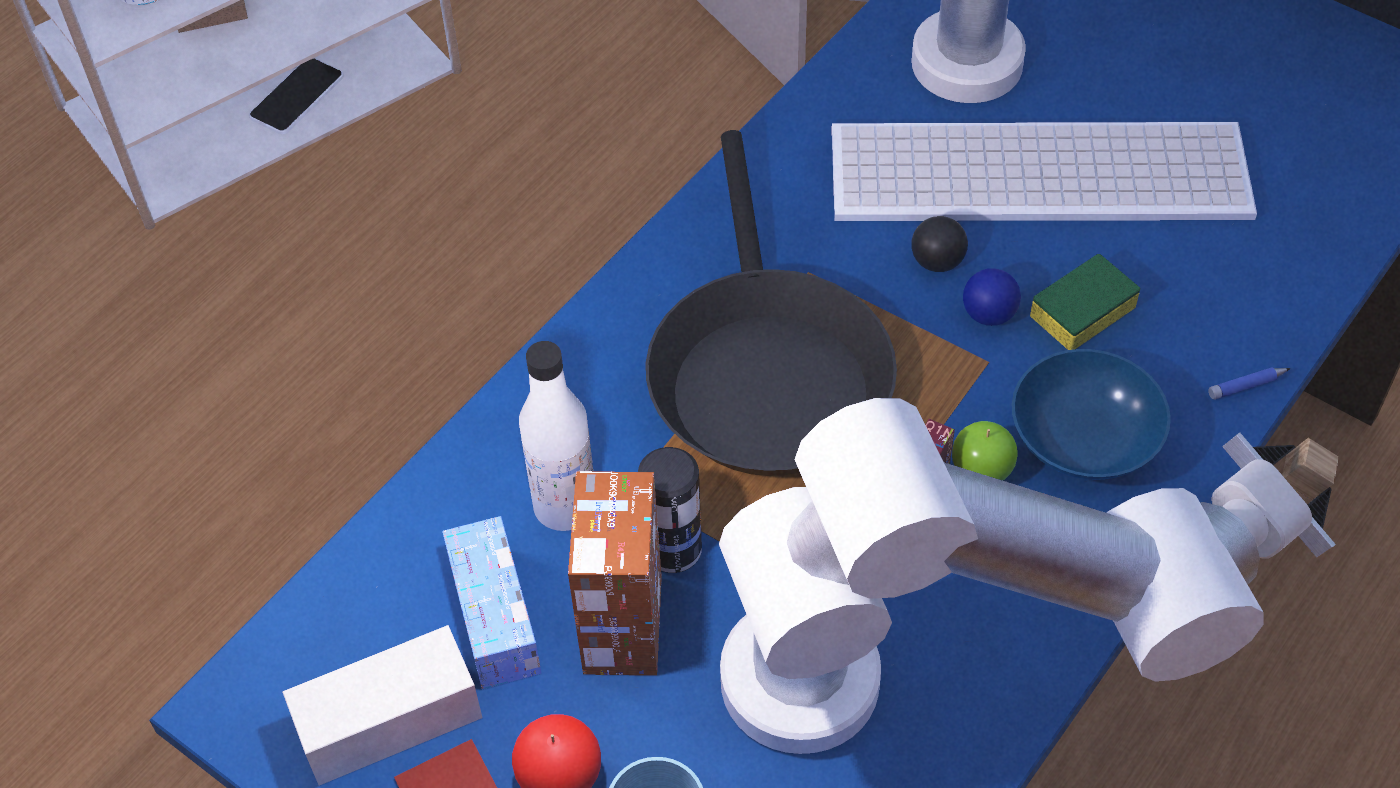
Distance, the pan near (763, 353) to the box near (616, 572) in centimetres? No need to be exact.
=> About 41 centimeters.
Can you estimate how far the spot at (652, 254) is from the ball near (991, 297) in centimetres? No need to be exact.
=> About 35 centimeters.
What's the depth of the box near (616, 572) in this frame in centimetres? No need to be exact.
=> About 157 centimeters.
What distance separates the spot at (1129, 13) from the spot at (1210, 162) in centimetres? No need to be exact.
=> About 25 centimeters.
For this image, determine the depth of the pan near (763, 353). (Unit: centimetres) No need to be exact.
=> About 191 centimeters.
For this image, determine the depth of the ball near (991, 297). (Unit: centimetres) No need to be exact.
=> About 188 centimeters.
Please report the distance between the lens and the spot at (652, 254). (Unit: centimetres) No need to be exact.
=> About 199 centimeters.
What is the depth value of the spot at (1130, 214) in centimetres? No need to be exact.
=> About 199 centimeters.
